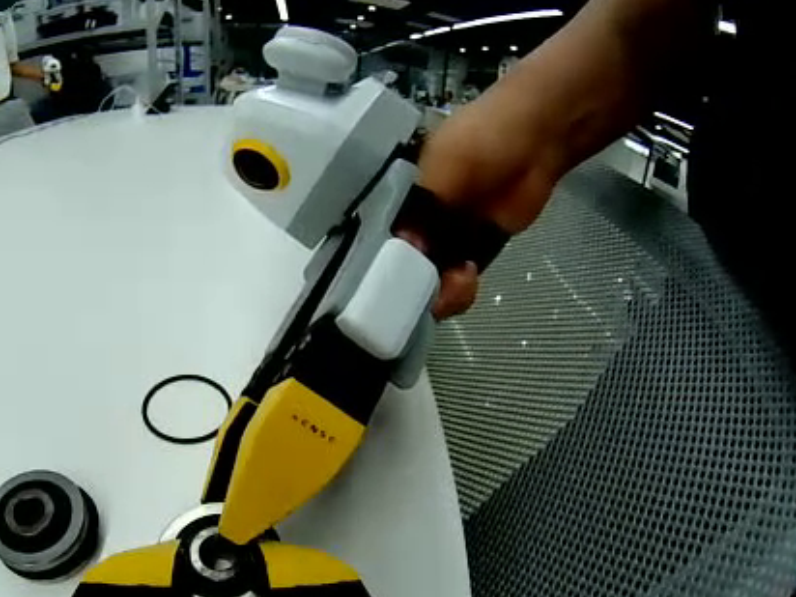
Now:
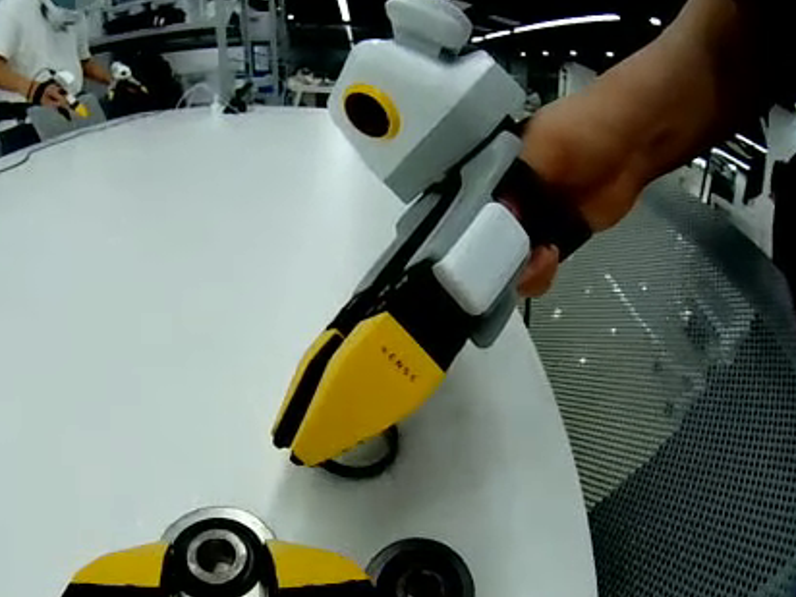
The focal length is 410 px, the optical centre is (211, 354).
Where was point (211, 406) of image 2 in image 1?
[61, 388]
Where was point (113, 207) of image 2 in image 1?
[16, 212]
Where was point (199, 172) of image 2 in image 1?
[104, 174]
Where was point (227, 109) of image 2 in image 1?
[149, 110]
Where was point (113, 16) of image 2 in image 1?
[47, 19]
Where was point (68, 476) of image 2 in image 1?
out of view
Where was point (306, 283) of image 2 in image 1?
[174, 272]
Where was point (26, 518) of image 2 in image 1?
out of view
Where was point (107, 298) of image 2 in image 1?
out of view
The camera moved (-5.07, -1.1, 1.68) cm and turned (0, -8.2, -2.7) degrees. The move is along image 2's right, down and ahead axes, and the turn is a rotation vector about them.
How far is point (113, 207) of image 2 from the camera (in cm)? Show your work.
Match in image 1: (16, 212)
Lens distortion: too large to triangulate
Depth: about 46.5 cm
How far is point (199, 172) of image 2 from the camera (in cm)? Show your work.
Match in image 1: (104, 174)
Lens distortion: too large to triangulate
Depth: about 55.8 cm
